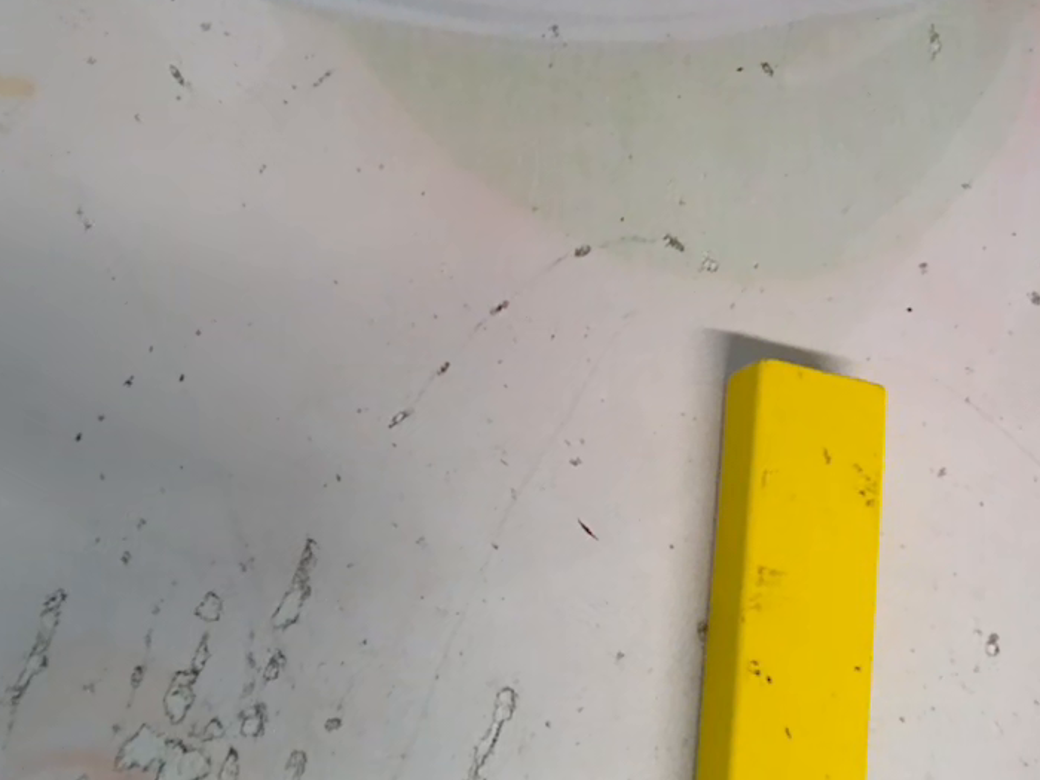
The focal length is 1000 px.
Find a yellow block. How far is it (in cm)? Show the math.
Position in the image: (788, 615)
Opposite edges: (711, 605), (875, 617)
Apparent size = √((875 − 711)² + (617 − 605)²) = 164 px
Actual size ≈ 3.3 cm
Distance from the camera = focal length × actual size ÷ apparent size = 1000 × 3.3 ÷ 164 = 20.1 cm
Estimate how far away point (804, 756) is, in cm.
19.1
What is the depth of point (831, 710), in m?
0.193
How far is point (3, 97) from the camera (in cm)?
18.4
